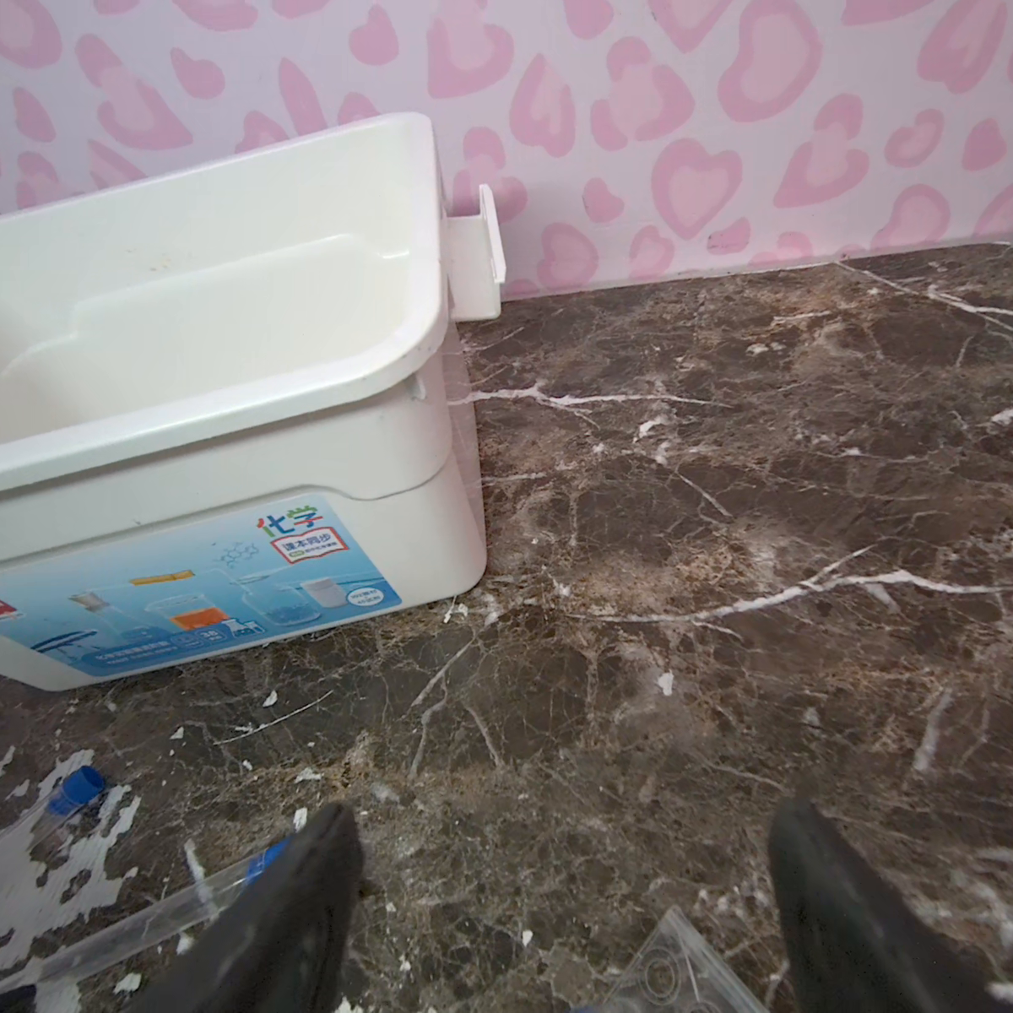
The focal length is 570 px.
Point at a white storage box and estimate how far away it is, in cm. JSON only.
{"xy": [121, 457], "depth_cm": 18.9}
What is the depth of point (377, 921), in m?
0.245
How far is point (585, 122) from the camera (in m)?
0.445
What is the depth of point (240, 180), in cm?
33.3
